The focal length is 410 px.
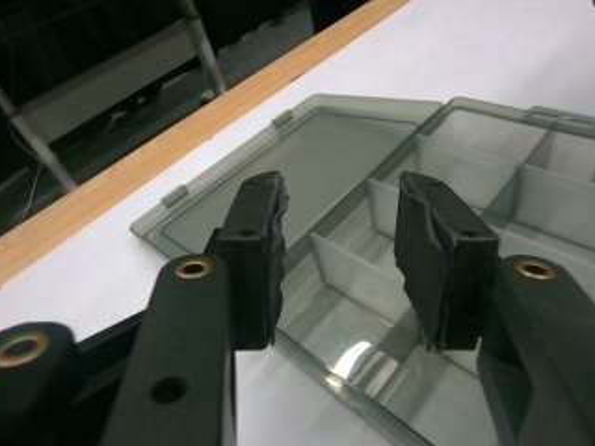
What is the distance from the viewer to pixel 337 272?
0.21m

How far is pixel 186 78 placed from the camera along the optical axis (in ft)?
7.21

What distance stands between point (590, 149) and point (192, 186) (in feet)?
0.88

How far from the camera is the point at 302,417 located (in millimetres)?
183

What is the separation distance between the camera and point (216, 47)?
2.11m

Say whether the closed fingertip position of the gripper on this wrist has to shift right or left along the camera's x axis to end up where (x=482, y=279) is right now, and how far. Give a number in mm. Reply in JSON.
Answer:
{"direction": "right", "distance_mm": 28}

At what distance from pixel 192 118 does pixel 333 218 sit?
30.5 centimetres

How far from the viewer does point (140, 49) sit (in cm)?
158.5

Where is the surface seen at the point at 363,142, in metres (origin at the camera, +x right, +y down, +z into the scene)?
(0.053, -0.064, 0.320)

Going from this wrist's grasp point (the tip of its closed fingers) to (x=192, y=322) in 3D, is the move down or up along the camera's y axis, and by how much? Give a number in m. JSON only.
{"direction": "down", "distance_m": 0.020}

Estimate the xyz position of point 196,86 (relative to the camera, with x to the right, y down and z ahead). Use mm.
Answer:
(-523, -709, 2109)

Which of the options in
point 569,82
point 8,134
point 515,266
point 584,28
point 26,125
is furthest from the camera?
point 8,134

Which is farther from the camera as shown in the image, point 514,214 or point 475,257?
point 514,214

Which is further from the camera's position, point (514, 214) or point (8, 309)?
point (8, 309)

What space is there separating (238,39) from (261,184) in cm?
234.4

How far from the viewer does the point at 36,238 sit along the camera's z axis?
1.177 feet

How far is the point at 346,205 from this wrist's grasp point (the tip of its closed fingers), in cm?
11.4

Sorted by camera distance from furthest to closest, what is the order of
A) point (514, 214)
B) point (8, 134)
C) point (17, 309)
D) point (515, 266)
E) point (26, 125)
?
point (8, 134)
point (26, 125)
point (17, 309)
point (514, 214)
point (515, 266)

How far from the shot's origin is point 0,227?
141.2 cm

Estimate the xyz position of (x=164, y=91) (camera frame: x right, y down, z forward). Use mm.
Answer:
(-694, -687, 2136)

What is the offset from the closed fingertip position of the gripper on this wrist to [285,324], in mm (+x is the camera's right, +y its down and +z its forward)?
(-15, 59, 110)

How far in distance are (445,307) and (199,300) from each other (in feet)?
0.16

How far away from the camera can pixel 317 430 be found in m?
0.18

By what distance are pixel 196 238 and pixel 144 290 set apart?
4.7cm

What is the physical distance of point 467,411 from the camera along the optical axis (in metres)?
0.17
